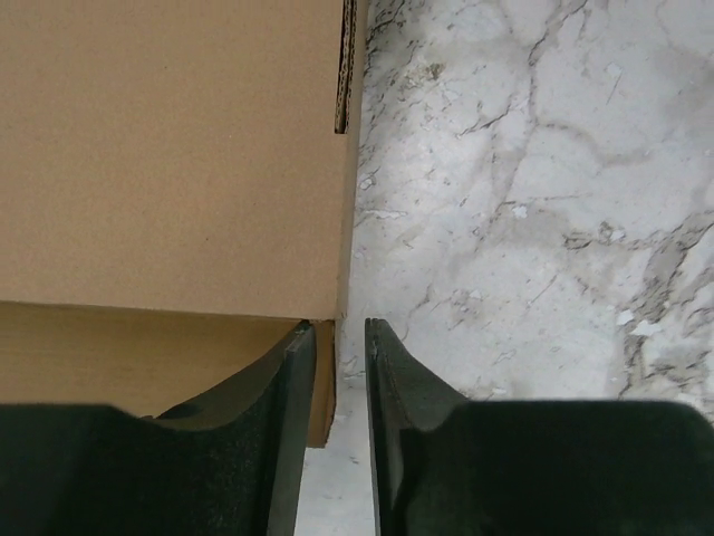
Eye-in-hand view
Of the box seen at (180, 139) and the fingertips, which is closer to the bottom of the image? The fingertips are nearer the bottom of the image than the box seen at (180, 139).
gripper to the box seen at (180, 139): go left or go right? To reach the box, the hand has to go left.
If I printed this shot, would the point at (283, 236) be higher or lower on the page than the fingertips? In the shot, the point at (283, 236) appears higher than the fingertips.
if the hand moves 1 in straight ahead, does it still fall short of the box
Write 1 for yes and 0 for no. 1
